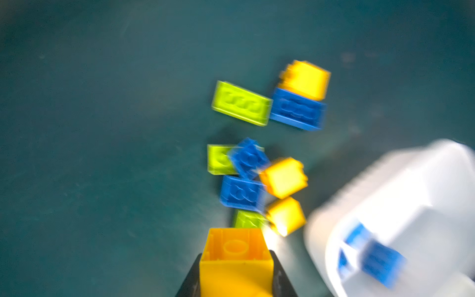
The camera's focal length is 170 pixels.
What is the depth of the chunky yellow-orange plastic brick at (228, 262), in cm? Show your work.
Actual size ≈ 3.3 cm
Opposite edges: (199, 262), (273, 262)
Size in the image = 273 - 199 = 74 px
Depth = focal length * actual size / size in the image = 170 * 3.3 / 74 = 7.6 cm
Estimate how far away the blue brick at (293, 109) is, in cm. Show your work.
Actual size ≈ 6.9 cm
Opposite edges: (273, 103), (322, 118)
Size in the image = sqrt((322 - 273)^2 + (118 - 103)^2) = 51 px
Depth = focal length * actual size / size in the image = 170 * 6.9 / 51 = 23.0 cm
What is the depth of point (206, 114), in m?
0.21
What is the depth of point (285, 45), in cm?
22.6
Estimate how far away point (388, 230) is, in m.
0.27
